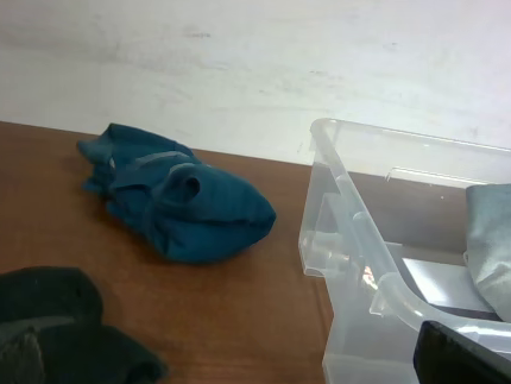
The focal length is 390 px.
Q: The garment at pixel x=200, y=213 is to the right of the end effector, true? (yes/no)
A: No.
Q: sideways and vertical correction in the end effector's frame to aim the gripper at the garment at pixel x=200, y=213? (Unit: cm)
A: It's 3.0 cm to the left and 9.1 cm down.
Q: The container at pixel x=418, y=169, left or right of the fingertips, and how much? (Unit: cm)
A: Looks like 19.9 cm to the right.
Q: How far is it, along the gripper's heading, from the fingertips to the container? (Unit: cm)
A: Estimated 31.7 cm.
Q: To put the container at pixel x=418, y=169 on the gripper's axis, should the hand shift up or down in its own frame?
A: Move the gripper down.
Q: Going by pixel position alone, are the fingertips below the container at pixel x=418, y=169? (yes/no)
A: Yes.
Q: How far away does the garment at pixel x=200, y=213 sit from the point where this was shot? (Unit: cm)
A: Depth: 36.0 cm.
